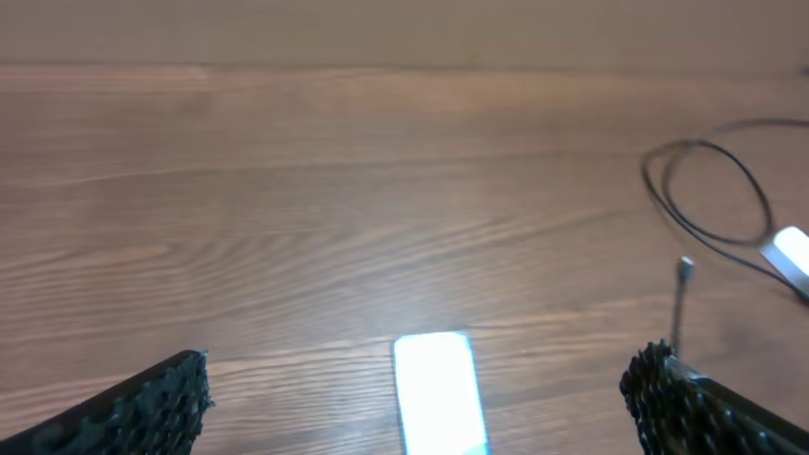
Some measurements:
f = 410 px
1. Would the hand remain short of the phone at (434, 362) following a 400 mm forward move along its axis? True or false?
False
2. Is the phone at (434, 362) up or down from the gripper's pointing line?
Move the gripper down.
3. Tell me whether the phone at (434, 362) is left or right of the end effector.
For the phone at (434, 362), it's right.
